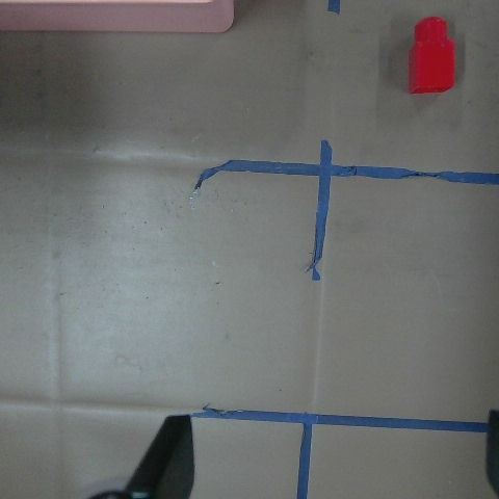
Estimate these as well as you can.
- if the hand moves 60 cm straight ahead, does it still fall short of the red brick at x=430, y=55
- No
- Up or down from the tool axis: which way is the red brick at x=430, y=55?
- Up
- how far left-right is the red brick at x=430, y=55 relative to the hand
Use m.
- Right: 0.093 m
